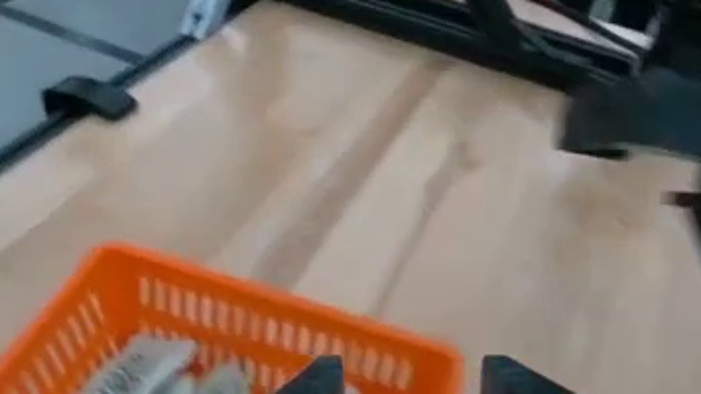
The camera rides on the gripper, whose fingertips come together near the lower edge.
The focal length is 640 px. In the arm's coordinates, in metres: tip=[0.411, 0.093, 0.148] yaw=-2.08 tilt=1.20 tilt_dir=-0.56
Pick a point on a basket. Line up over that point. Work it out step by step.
Basket: pixel (136, 290)
Where the gripper would land: below the picture
Offset right in the picture ~ -0.085 m
Offset up in the picture ~ 0.123 m
Picture right, in the arm's axes = (cos(yaw), sin(yaw)) = (cos(-2.08), sin(-2.08)) = (-0.487, -0.873)
Picture up, in the arm's axes = (-sin(yaw), cos(yaw)) = (0.873, -0.487)
Move = offset right * picture right + offset up * picture up = -0.085 * (-0.487, -0.873) + 0.123 * (0.873, -0.487) = (0.149, 0.014) m
Goal = tip + move = (0.411, 0.093) + (0.149, 0.014) = (0.560, 0.107) m
Distance to move = sqrt(0.149**2 + 0.014**2) = 0.150 m
Lined up before moving (within 0.02 m)? 0.150 >= 0.02, so no
